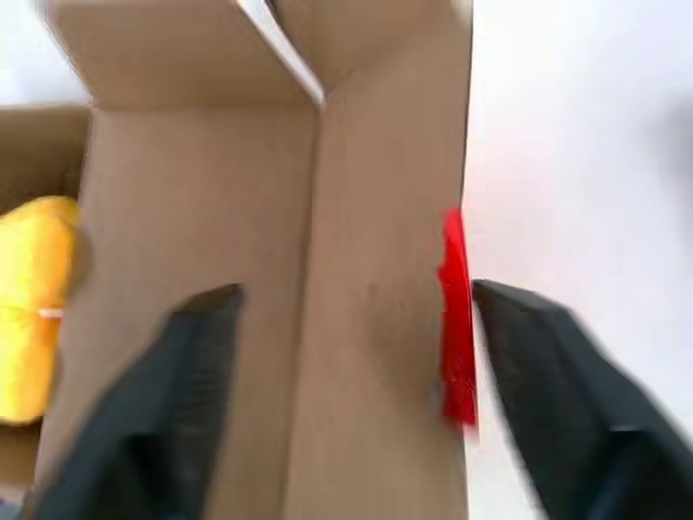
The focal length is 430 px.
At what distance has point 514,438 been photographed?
79 mm

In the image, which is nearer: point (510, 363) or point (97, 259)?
point (510, 363)

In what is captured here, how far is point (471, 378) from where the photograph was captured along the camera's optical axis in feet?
0.295

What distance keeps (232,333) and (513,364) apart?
0.057m

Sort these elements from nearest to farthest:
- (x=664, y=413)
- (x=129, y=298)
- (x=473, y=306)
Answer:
1. (x=664, y=413)
2. (x=473, y=306)
3. (x=129, y=298)

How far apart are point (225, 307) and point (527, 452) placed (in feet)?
0.203

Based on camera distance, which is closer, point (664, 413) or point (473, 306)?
point (664, 413)

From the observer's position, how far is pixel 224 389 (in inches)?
3.26

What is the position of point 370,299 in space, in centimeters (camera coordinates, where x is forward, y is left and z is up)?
(11.3, -0.8, -1.1)

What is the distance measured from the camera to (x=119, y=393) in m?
0.061

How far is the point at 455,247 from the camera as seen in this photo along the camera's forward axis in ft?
0.321

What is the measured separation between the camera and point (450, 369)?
0.092 meters

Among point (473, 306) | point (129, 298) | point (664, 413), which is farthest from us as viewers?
point (129, 298)

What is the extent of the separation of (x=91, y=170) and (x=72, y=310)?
2.02 inches

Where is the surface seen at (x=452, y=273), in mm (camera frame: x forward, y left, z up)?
(96, -25, -4)

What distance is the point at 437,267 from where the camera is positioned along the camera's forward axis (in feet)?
0.326

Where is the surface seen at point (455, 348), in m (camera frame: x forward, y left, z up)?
(0.092, -0.025, -0.020)

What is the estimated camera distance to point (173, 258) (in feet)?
0.473

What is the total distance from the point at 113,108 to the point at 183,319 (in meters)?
0.121

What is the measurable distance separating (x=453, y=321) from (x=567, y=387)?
3.0cm

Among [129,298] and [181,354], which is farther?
[129,298]

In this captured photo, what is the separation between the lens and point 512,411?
0.262 ft
